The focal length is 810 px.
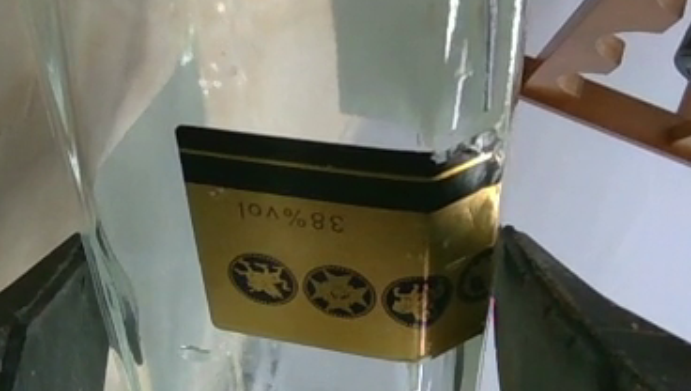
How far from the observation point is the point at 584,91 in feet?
1.89

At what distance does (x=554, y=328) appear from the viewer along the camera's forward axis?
0.337ft

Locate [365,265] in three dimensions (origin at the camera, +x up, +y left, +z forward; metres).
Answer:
(-0.010, -0.003, 0.114)

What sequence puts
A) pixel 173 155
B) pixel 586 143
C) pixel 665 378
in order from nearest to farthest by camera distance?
pixel 665 378, pixel 173 155, pixel 586 143

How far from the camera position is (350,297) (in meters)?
0.12

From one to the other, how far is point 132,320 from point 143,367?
0.01 metres

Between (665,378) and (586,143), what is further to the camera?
(586,143)

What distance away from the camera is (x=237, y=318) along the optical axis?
0.400 ft

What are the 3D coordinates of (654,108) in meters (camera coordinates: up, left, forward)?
(0.062, -0.216, 0.578)

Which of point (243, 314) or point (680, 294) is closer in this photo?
point (243, 314)

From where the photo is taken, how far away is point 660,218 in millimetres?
714

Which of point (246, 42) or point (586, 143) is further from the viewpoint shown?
point (586, 143)

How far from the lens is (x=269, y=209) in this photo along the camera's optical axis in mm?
110

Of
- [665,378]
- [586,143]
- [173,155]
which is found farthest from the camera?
[586,143]

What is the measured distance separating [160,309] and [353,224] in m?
0.04

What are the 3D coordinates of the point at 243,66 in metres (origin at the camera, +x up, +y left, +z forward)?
(0.016, 0.013, 0.099)

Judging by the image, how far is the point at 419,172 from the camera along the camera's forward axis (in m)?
0.11

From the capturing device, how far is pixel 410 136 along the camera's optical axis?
104 millimetres

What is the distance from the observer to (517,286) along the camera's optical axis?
121 mm

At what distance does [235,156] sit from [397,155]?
21 millimetres
